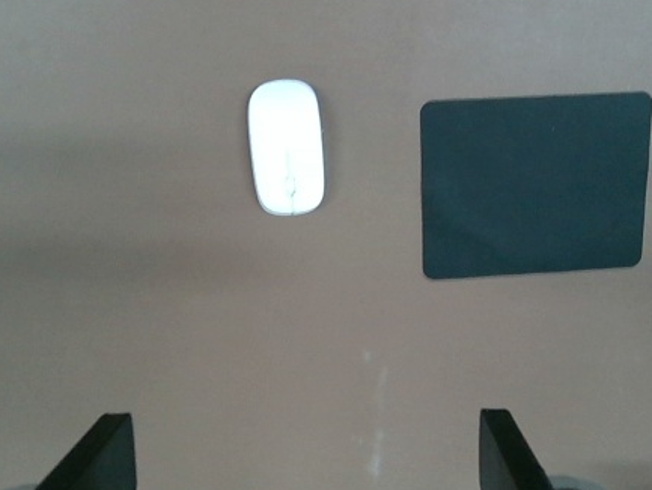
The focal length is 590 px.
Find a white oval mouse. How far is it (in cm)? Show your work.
Pixel: (283, 104)
Opposite edges: (281, 80), (291, 215)
Apparent size = √((291 - 281)² + (215 - 80)²) = 135 px
Actual size ≈ 11.5 cm
Depth = focal length × actual size / apparent size = 590 × 11.5 / 135 = 50.3 cm
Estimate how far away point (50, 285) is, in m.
0.519
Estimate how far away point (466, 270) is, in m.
0.538
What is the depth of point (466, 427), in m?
0.574
